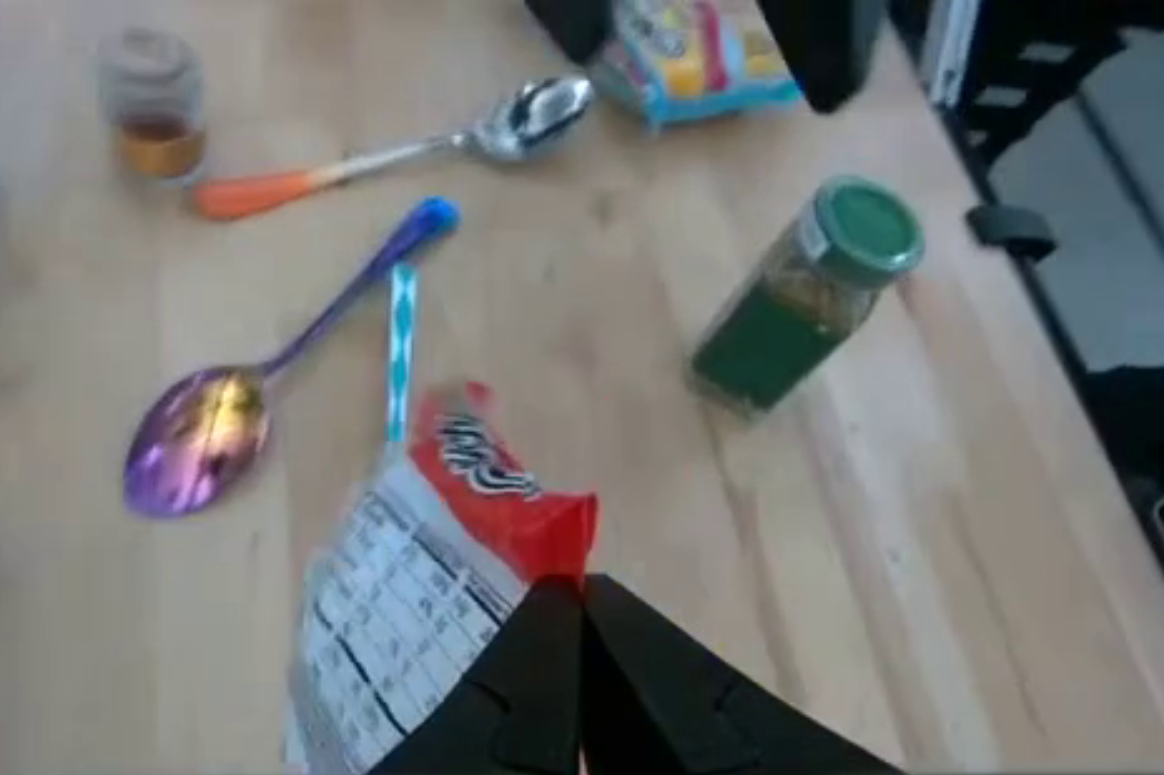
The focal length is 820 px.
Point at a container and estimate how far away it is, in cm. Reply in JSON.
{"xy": [844, 252], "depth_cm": 28.7}
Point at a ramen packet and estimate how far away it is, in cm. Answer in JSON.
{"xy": [452, 535], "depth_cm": 13.3}
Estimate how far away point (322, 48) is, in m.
0.41
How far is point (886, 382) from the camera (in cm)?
40.8
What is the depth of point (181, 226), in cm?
35.0
